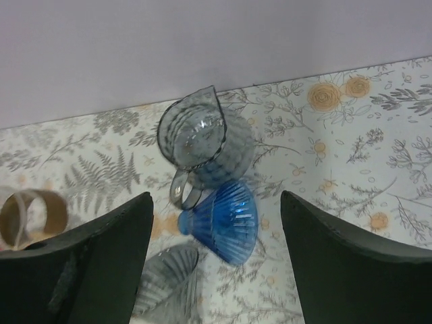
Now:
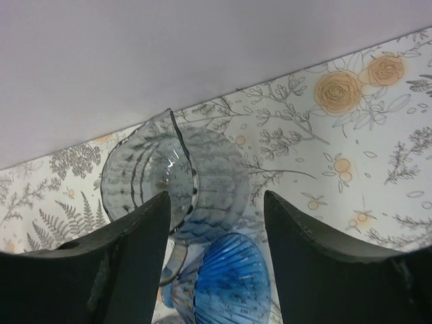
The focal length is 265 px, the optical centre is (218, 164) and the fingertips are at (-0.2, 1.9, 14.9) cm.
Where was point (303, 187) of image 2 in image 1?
[291, 160]
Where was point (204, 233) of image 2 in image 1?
[216, 180]
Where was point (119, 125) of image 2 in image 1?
[157, 98]
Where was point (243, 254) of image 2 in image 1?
[242, 201]
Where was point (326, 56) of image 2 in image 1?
[319, 71]
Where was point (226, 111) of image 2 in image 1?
[243, 99]
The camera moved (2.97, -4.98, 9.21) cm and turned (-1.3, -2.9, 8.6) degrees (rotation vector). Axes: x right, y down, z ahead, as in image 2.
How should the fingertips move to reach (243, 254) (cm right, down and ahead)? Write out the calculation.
In image 1: (242, 201)
Lens distortion: small
With the camera's turn undone = (242, 201) rotated by (1.3, 2.9, -8.6) degrees = (260, 190)
Parallax in y = 190 - 254 = -64 px
Pixels from centre = 190 - 164 = 26 px
Depth = (focal length · move down - pixels from centre · move ahead) / parallax = (265 · (-4.98) - 26 · 9.21) / (-64) = (-1319.7 - 239.46) / (-64) = -1559.16 / (-64) = 24.4 cm
Right of the camera = (x - centre x) · depth / focal length = (243 - 218) · 24.4 / 265 = 2.3 cm
Down from the camera = (y - centre y) · depth / focal length = (254 - 164) · 24.4 / 265 = 8.3 cm
Offset = (right, down, depth) - fingertips = (2.3, 8.3, 24.4) - (-0.2, 1.9, 14.9) = (2.5, 6.4, 9.5) cm
Between the fingers? no
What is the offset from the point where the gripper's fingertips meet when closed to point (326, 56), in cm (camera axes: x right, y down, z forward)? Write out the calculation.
In image 1: (319, 71)
Lens distortion: small
With the camera's turn undone = (319, 71) rotated by (1.3, 2.9, -8.6) degrees = (320, 47)
Parallax in y = 47 - 56 = -9 px, too small to triangulate
Estimated depth ≈ 23.4 cm
Right of the camera ≈ 9.6 cm
Down from the camera ≈ -9.7 cm
Offset = (right, down, depth) - fingertips = (9.6, -9.7, 23.4) - (-0.2, 1.9, 14.9) = (9.8, -11.6, 8.5) cm
Between the fingers? no
